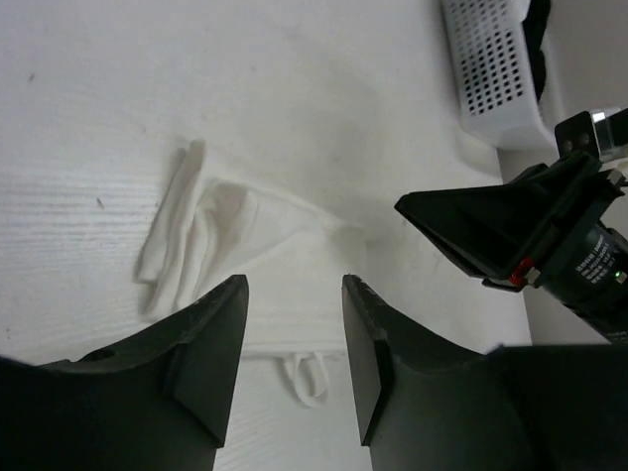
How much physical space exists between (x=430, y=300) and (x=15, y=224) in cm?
37.8

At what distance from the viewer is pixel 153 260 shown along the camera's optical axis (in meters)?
0.207

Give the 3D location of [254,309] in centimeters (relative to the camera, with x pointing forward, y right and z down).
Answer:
(25.1, -3.9, 4.9)

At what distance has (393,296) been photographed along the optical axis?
0.376 m

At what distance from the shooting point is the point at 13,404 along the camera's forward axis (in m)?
0.038

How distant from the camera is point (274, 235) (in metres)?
0.274

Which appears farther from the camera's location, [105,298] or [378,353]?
[105,298]

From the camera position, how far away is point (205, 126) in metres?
0.247

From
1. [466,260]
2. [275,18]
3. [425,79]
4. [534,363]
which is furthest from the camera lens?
[425,79]

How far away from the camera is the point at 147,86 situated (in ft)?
0.727

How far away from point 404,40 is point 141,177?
41.2 cm

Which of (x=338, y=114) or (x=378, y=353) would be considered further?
(x=338, y=114)

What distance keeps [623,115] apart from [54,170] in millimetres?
359

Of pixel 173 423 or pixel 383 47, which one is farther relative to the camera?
pixel 383 47

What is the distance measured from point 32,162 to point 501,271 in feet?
0.879

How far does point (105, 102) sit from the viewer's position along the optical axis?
0.664ft

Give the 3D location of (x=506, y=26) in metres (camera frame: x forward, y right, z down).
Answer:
(0.528, 0.261, -0.283)

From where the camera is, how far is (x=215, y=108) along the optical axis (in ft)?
0.838

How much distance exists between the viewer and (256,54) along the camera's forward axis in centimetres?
29.2

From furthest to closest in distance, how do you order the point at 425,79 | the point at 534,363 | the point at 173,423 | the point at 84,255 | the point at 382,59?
the point at 425,79 → the point at 382,59 → the point at 84,255 → the point at 173,423 → the point at 534,363

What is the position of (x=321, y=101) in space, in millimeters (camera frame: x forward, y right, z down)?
(343, 7, -118)

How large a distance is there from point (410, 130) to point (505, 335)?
35.5 cm

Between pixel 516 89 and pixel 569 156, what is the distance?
31.5 cm
